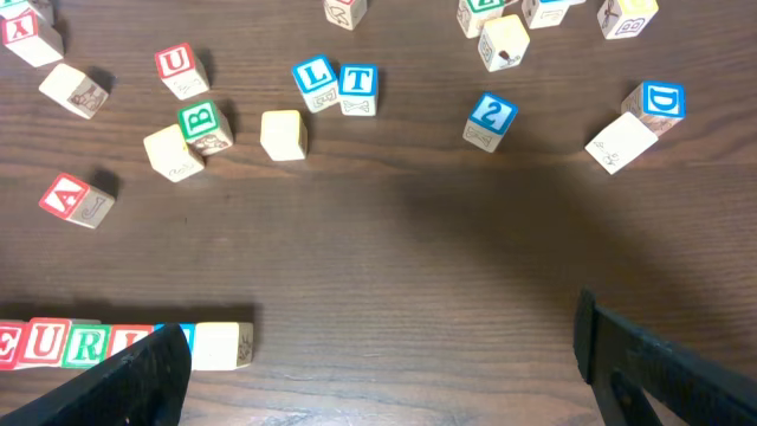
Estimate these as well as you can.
Suppose the cube at 492,116 and the block at 75,200 switched positions. On which side of the cube at 492,116 would the block at 75,200 then be, right or left?
Answer: right
Sweeping the cube at 492,116 away from the block at 75,200 means moving it which way in the image, right or left?
Answer: right
Compared with the block at 75,200, does the cube at 492,116 have more room between it and the photo's top edge?
Answer: no
